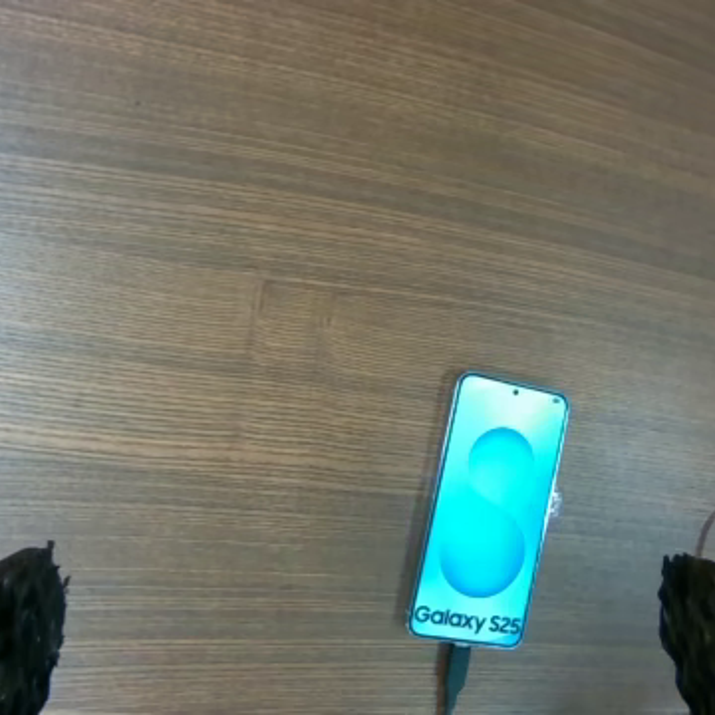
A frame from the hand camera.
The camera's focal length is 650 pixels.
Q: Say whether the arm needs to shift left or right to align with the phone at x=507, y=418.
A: Right.
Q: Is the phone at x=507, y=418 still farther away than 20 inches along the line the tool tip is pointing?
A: No.
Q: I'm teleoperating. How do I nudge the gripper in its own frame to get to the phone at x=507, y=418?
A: 2.9 inches right; 4.6 inches down; 9.4 inches forward.
